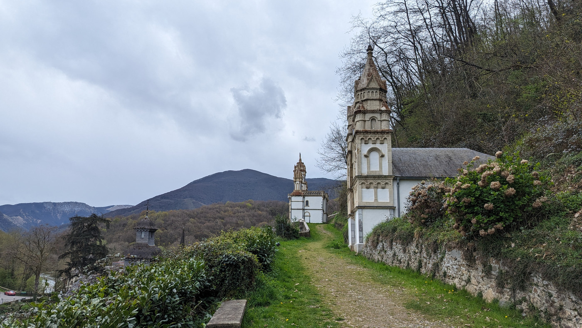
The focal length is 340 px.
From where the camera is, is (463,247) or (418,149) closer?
(463,247)

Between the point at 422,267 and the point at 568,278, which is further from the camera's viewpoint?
the point at 422,267

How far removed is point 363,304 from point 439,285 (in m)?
2.59

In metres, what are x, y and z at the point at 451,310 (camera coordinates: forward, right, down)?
(7.44, 3.52, 3.20)

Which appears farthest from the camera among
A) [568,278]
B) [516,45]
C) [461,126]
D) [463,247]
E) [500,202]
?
[461,126]

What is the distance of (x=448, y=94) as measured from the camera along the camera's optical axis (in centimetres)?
2689

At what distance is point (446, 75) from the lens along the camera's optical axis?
27.4m

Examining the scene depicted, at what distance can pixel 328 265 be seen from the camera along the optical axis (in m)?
14.9

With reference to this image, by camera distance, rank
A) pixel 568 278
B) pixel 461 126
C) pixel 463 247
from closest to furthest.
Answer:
pixel 568 278, pixel 463 247, pixel 461 126

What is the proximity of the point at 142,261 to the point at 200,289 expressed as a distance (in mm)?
1477

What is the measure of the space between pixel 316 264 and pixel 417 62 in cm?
2329

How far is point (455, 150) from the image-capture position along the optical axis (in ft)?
70.6

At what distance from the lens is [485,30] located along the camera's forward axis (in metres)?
26.6

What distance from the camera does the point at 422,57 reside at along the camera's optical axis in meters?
31.0

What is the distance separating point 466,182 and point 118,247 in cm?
4628

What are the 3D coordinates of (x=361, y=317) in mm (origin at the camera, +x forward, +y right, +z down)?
(7344, 1530, 3316)

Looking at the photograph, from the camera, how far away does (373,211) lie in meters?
19.1

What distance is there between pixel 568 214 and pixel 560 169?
10.9 ft

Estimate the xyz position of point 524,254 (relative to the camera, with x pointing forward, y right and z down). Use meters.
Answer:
(6.44, 4.41, 1.72)

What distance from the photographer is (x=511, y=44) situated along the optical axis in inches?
830

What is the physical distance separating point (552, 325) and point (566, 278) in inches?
36.1

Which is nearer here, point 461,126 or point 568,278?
point 568,278

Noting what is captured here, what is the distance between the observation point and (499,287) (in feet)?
23.2
